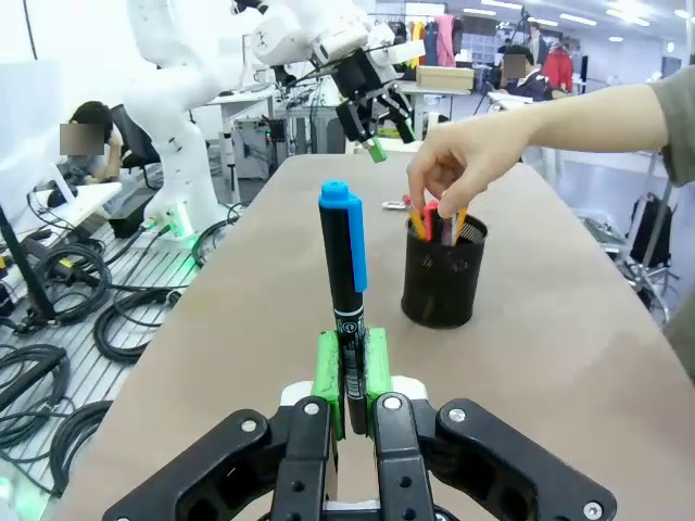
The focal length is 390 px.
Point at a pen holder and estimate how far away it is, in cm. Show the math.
Pixel: (442, 271)
Edges: (405, 267), (478, 273)
Span in pixels = √((478 - 405)² + (273 - 267)²) = 73 px
True span ≈ 7.5 cm
Depth = focal length × true span / span in pixels = 390 × 7.5 / 73 = 40.1 cm
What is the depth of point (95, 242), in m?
0.86
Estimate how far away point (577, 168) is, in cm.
369.0
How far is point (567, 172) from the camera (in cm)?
357.9
